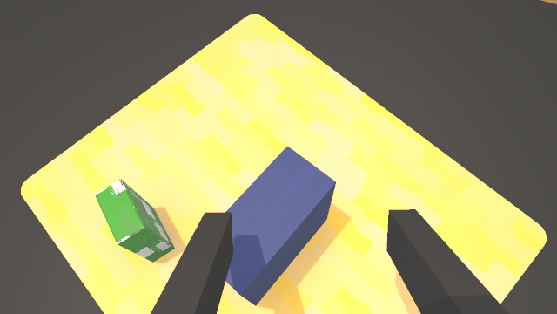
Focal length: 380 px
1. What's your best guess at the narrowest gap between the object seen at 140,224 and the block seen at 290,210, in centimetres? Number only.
3.8
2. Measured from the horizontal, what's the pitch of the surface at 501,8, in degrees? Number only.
0
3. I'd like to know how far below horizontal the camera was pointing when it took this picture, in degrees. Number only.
65
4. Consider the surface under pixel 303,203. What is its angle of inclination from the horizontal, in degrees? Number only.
0
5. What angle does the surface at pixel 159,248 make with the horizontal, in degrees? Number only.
90
